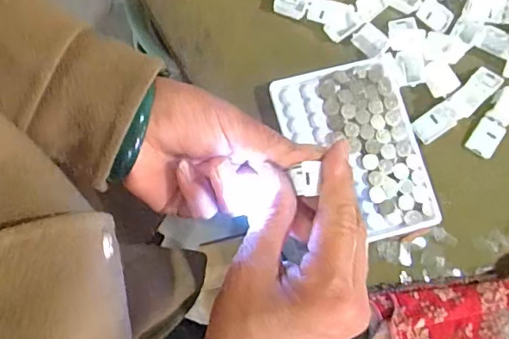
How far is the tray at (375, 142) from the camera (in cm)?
36.3
